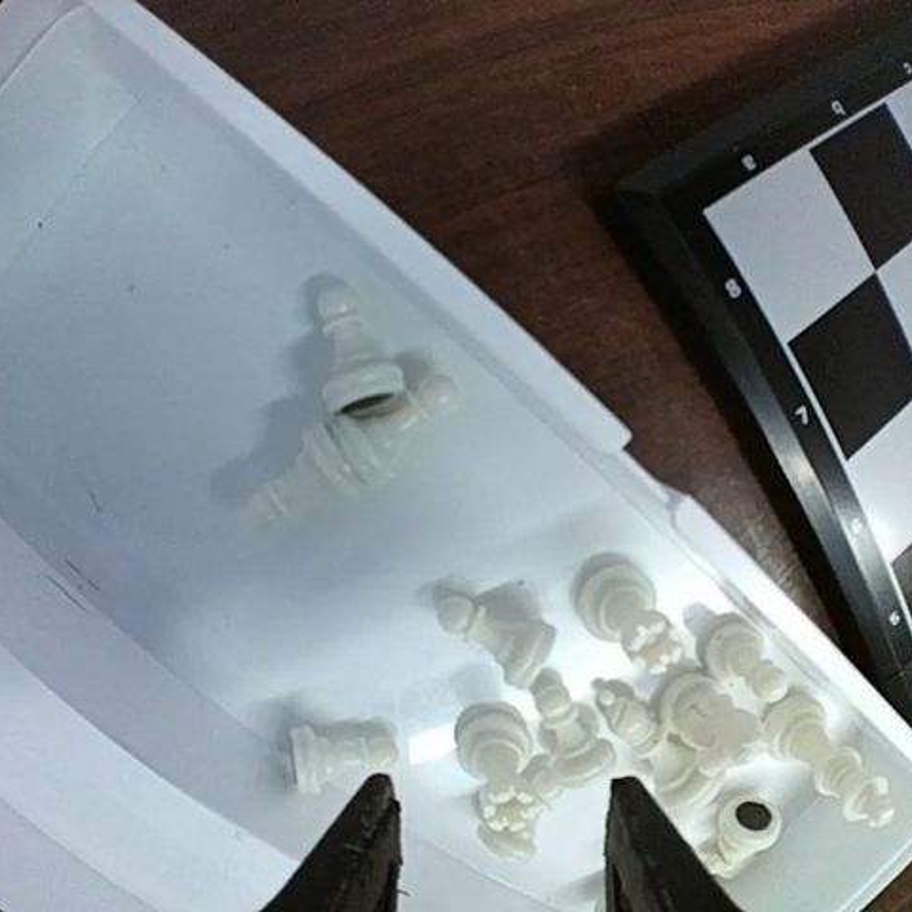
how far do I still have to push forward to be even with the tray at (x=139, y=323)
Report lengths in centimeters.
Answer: 5.6cm
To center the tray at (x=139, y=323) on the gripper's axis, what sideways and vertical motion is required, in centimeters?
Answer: left: 7.6cm, then up: 6.7cm
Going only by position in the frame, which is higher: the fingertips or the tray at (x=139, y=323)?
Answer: the tray at (x=139, y=323)
